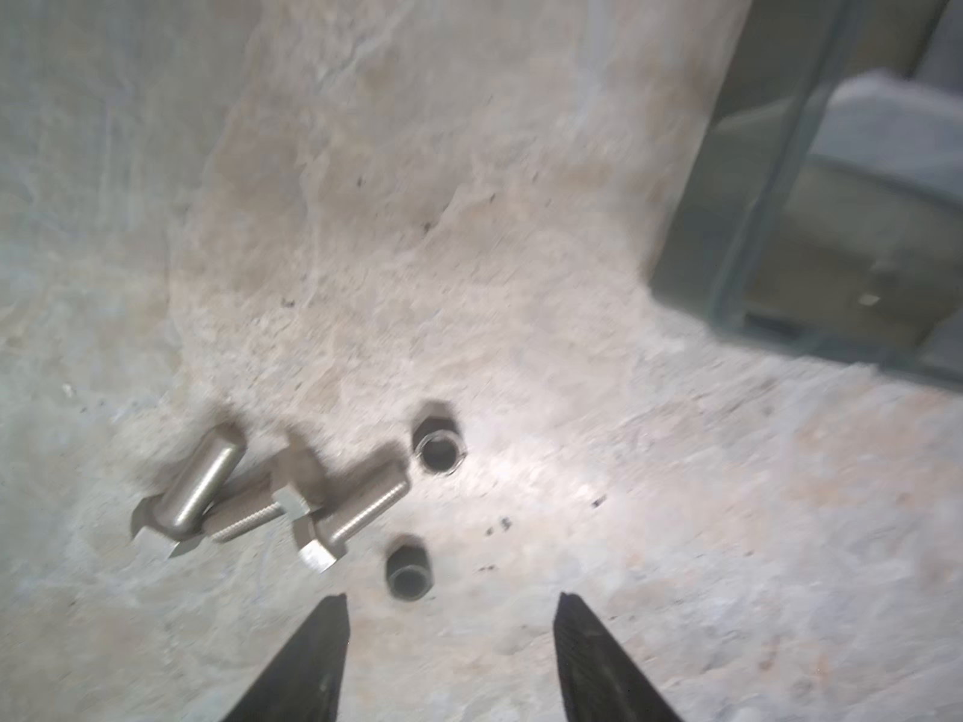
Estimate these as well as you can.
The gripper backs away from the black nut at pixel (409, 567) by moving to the right.
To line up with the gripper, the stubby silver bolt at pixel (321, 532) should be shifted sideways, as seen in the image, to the right.
